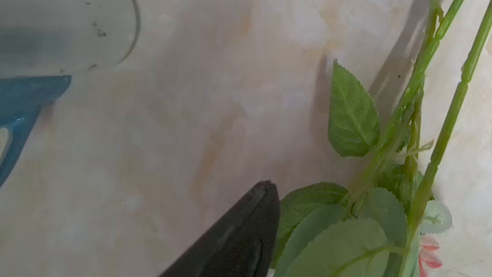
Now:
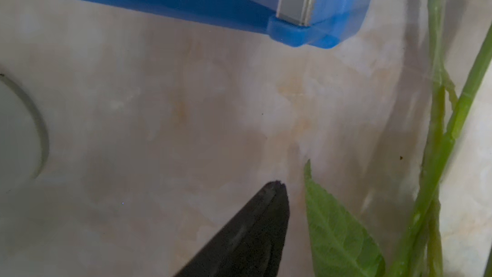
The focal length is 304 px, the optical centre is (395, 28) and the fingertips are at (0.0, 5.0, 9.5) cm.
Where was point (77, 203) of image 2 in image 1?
[144, 89]
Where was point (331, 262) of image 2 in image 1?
[343, 126]
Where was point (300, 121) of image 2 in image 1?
[331, 40]
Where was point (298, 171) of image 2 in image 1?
[323, 77]
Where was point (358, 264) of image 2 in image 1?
[361, 128]
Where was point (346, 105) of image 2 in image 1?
[366, 32]
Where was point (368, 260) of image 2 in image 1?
[369, 126]
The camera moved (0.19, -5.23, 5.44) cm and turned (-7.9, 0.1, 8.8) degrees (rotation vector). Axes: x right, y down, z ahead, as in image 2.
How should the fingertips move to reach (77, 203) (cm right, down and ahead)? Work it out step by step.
In image 1: (144, 89)
Lens distortion: small
With the camera's turn undone = (144, 89) rotated by (7.9, -0.1, -8.8) degrees = (158, 83)
Disparity in y = 83 - 203 = -120 px
Pixels from centre = 83 - 28 = 55 px
Depth = (focal length * move down - pixels from centre * move ahead) / disparity = (304 * (-5.23) - 55 * 5.44) / (-120) = (-1589.92 - 299.2) / (-120) = -1889.12 / (-120) = 15.7 cm
Right of the camera ~ -16.5 cm
Down from the camera ~ 8.4 cm
Offset = (right, down, depth) - fingertips = (-16.5, 8.4, 15.7) - (0.0, 5.0, 9.5) = (-16.5, 3.4, 6.2) cm
Between the fingers? no
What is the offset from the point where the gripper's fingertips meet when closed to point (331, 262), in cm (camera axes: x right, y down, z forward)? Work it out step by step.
In image 1: (343, 126)
Lens distortion: small
With the camera's turn undone = (343, 126) rotated by (7.9, -0.1, -8.8) degrees = (356, 88)
Disparity in y = 88 - 262 = -174 px
Pixels from centre = 88 - 28 = 60 px
Depth = (focal length * move down - pixels from centre * move ahead) / disparity = (304 * (-5.23) - 60 * 5.44) / (-174) = (-1589.92 - 326.4) / (-174) = -1916.32 / (-174) = 11.0 cm
Right of the camera ~ -2.3 cm
Down from the camera ~ 8.0 cm
Offset = (right, down, depth) - fingertips = (-2.3, 8.0, 11.0) - (0.0, 5.0, 9.5) = (-2.3, 3.0, 1.5) cm
Between the fingers? no
